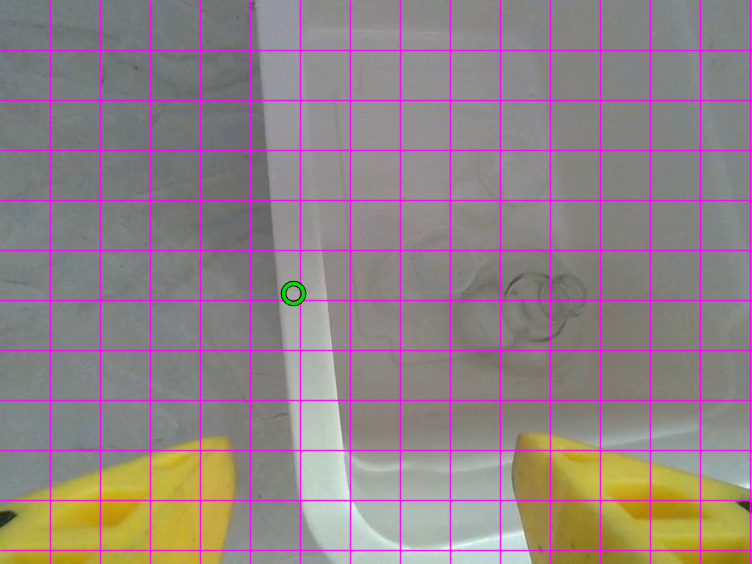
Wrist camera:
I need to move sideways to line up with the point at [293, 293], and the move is 2 cm to the left.
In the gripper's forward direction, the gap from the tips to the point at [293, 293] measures 4 cm.
